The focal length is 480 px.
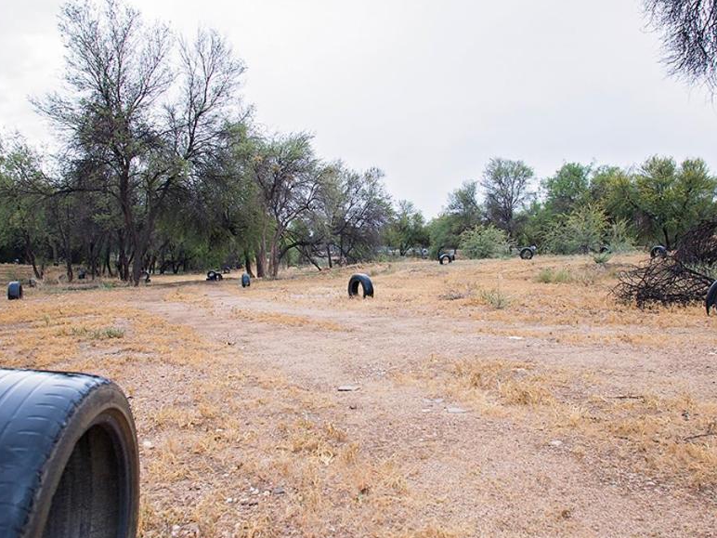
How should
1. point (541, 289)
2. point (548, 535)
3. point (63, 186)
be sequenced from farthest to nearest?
point (63, 186), point (541, 289), point (548, 535)

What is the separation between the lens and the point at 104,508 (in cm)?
188

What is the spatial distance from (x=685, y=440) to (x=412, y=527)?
1.87 meters

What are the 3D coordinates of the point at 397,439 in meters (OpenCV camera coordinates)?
(0.25, 1.12, 3.12)

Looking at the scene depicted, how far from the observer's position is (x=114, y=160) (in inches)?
852

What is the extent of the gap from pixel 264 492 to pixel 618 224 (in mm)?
33356

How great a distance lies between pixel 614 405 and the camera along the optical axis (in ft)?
11.5

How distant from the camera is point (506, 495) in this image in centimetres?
238

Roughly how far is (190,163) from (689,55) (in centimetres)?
1974

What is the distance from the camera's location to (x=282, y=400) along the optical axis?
155 inches

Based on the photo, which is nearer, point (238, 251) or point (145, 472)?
point (145, 472)

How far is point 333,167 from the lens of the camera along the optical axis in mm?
32617

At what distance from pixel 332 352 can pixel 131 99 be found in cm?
2121

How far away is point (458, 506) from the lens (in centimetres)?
228

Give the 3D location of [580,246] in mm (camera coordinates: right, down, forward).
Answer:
(13786, -1346, 29773)

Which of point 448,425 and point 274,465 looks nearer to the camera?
point 274,465

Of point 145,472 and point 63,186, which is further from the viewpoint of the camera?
point 63,186

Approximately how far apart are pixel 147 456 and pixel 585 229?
30947 mm

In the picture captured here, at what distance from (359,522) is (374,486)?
318 mm

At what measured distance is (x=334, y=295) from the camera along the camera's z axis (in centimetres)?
1472

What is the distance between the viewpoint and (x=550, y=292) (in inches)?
463

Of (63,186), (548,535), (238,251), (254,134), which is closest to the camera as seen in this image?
(548,535)

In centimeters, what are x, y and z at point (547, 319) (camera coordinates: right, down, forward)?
(312, 83, 790)
